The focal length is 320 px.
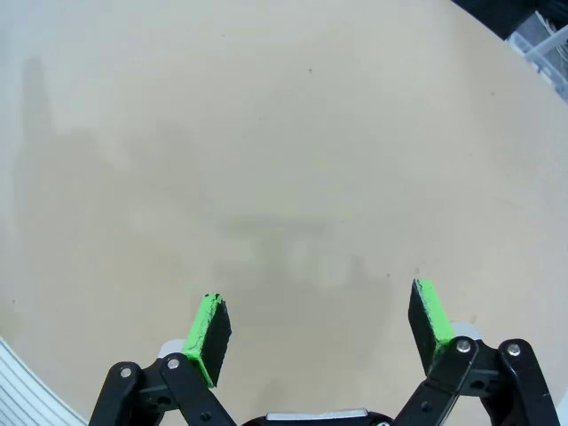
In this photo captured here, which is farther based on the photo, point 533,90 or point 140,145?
point 533,90

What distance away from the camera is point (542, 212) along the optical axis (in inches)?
10.39

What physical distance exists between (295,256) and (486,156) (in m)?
0.209

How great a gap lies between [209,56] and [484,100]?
0.902ft

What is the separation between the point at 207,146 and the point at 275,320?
148 millimetres

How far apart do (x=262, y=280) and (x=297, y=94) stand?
15.5 centimetres

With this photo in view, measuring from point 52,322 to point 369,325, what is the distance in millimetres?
279

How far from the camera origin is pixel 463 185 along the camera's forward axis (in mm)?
259

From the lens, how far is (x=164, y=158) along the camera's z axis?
245 mm

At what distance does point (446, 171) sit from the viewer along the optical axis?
0.851 ft

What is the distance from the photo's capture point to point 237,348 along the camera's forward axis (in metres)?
0.235

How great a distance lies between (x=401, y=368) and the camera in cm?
24.1

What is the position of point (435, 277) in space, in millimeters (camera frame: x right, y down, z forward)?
(128, 49, 250)

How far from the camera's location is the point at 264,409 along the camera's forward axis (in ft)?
0.758

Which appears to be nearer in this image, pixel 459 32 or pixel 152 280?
pixel 152 280

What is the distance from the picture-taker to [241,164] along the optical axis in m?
0.249

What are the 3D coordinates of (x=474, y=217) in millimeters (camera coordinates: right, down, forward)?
(173, -2, 257)

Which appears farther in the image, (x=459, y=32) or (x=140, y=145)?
(x=459, y=32)

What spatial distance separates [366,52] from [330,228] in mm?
170

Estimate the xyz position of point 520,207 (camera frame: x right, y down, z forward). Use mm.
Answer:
(238, -12, 262)

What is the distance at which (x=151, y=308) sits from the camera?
0.765 ft
